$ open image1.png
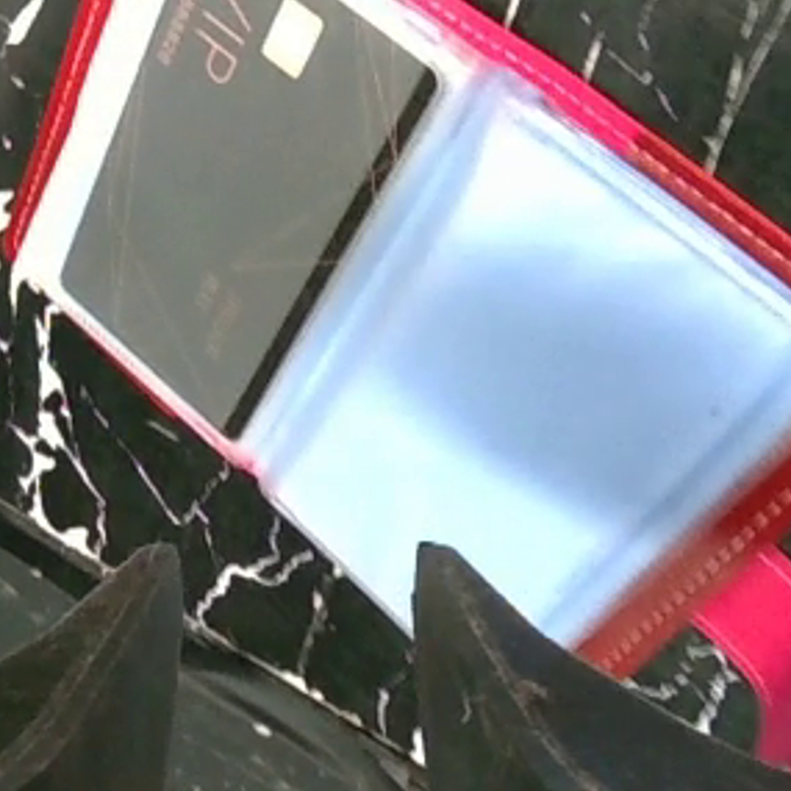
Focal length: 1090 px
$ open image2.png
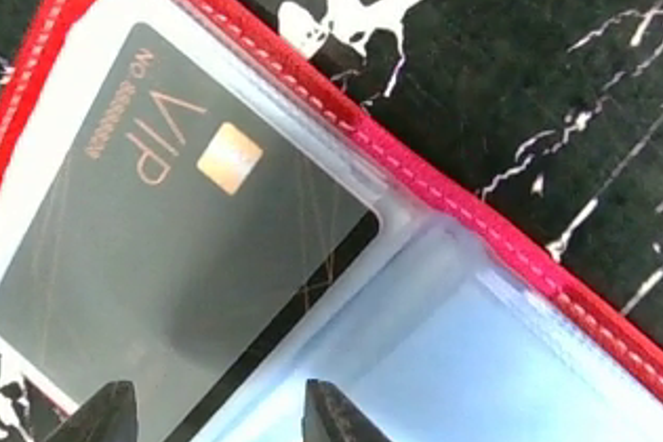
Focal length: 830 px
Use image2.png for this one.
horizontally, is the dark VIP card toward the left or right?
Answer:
Left.
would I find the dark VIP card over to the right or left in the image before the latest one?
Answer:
Left.
